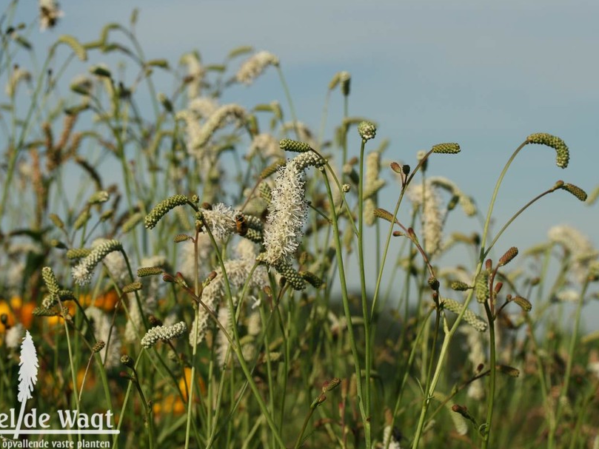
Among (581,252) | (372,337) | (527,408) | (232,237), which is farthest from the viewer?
(527,408)

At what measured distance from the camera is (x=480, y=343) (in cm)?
280

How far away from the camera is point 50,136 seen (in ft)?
10.1

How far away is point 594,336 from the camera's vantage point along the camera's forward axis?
102 inches

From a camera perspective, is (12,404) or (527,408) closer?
(12,404)

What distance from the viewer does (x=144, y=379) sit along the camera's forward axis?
216 cm

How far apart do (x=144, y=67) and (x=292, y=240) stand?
1.95 meters

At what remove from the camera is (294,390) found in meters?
2.93

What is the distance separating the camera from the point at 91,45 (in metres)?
3.07

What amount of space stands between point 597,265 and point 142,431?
1.50m

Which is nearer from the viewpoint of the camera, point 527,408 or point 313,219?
point 313,219

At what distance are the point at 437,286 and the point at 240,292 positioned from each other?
0.45m

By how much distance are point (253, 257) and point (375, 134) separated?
19.0 inches

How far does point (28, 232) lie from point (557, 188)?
1.82 metres

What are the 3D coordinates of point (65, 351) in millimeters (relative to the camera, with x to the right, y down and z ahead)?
(-806, 439, 2641)

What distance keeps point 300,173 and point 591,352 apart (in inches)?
103

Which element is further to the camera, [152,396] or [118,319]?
[118,319]

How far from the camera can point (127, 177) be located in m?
2.72

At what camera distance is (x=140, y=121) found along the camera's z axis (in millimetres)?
3312

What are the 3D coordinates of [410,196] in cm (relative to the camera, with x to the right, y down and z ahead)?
(34, -9, 237)

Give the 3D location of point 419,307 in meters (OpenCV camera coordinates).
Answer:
(0.37, 0.26, 2.42)

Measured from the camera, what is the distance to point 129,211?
2.74m

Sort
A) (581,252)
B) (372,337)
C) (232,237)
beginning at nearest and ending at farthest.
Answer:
1. (232,237)
2. (372,337)
3. (581,252)
